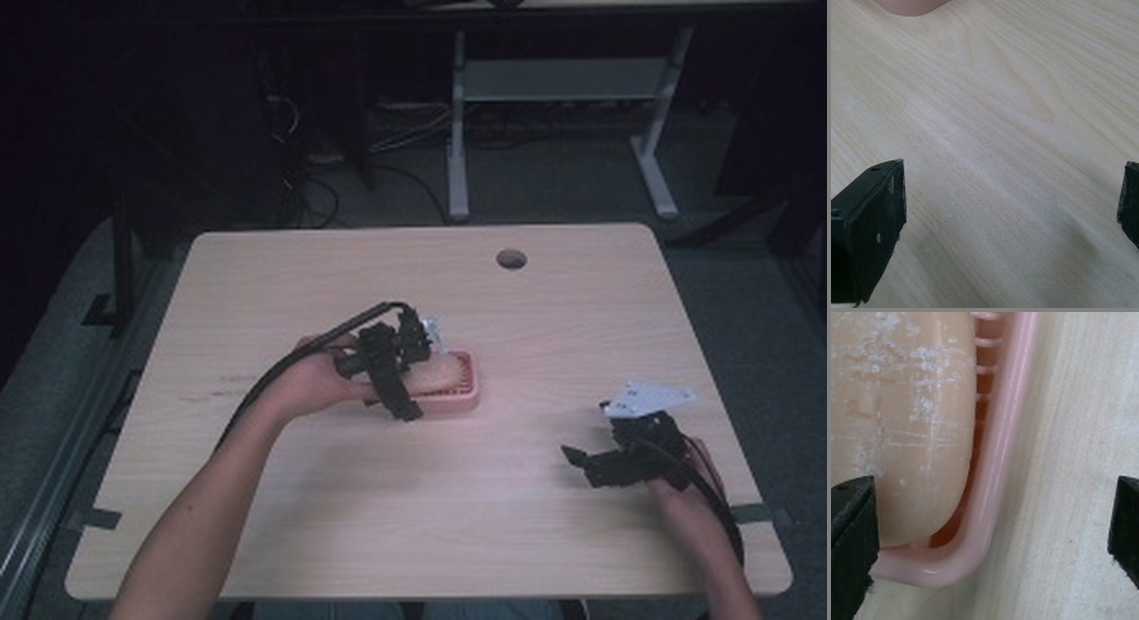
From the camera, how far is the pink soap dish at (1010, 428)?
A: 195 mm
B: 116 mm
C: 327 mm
B
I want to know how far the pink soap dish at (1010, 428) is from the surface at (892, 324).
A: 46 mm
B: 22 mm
A
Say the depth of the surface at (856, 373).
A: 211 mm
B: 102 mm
B
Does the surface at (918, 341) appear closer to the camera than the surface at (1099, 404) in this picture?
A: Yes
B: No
A
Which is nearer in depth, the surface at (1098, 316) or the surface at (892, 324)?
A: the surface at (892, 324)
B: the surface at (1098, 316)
A
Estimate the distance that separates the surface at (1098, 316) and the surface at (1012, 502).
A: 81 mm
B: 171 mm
A
